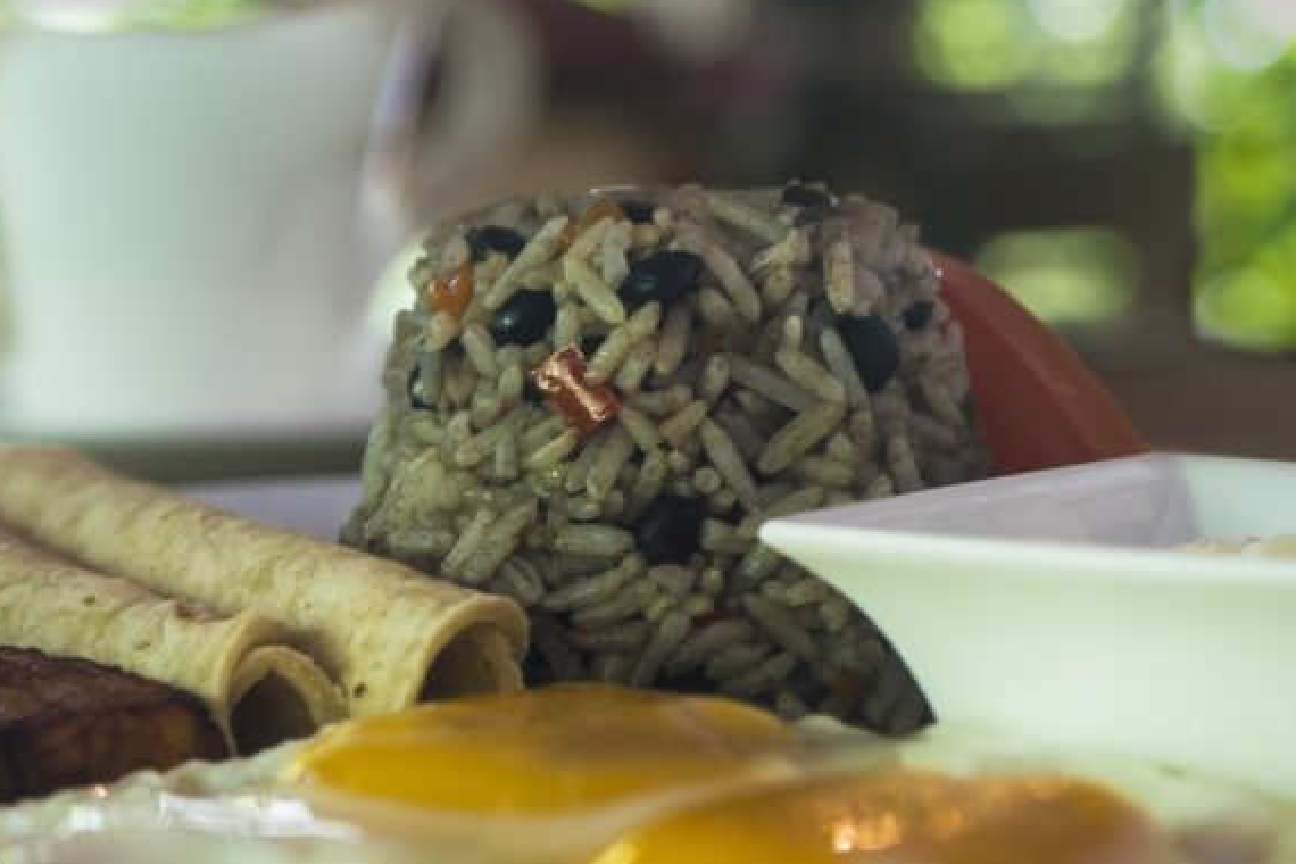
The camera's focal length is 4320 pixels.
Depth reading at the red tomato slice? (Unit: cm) ~60.9 centimetres.
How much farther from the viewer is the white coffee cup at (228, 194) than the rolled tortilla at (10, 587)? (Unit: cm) ~30.6 centimetres.
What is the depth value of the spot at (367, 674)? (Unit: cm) ~54.4 centimetres.
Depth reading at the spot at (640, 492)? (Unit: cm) ~58.0 centimetres.
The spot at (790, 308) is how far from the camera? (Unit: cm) ~58.8 centimetres.
